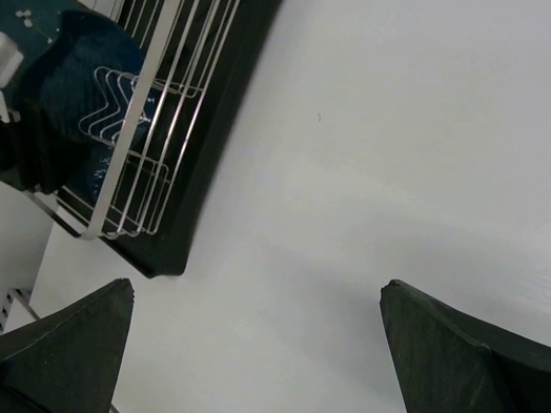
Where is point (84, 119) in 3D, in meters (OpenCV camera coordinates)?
(-0.224, -0.102, 0.483)

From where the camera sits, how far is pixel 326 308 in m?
0.375

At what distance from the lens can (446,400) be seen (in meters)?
0.098

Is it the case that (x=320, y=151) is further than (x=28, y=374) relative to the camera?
Yes

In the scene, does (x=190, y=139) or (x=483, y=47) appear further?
(x=190, y=139)

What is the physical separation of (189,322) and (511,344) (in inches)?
16.96

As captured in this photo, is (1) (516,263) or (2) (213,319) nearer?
(1) (516,263)

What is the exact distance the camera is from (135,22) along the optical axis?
56.9 centimetres

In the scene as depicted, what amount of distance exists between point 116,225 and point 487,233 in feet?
1.213

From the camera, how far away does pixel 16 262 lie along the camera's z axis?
2.597 feet

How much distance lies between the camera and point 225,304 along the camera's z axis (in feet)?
1.471

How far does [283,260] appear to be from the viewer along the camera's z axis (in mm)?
413

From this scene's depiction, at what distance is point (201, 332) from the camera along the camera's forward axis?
0.461 meters

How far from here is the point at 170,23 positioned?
37.8cm

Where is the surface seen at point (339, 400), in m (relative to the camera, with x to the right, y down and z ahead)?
(0.055, 0.168, 0.349)

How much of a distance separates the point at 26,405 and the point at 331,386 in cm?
31.8

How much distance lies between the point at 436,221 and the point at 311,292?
129 millimetres

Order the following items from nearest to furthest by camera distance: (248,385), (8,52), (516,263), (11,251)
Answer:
1. (516,263)
2. (8,52)
3. (248,385)
4. (11,251)

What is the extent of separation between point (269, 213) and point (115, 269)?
11.13 inches

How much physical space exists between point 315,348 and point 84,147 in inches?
13.49

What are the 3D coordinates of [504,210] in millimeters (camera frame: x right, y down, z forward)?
(167, 3, 305)

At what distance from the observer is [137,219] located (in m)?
0.482

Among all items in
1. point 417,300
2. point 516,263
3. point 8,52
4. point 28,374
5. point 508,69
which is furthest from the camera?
point 8,52
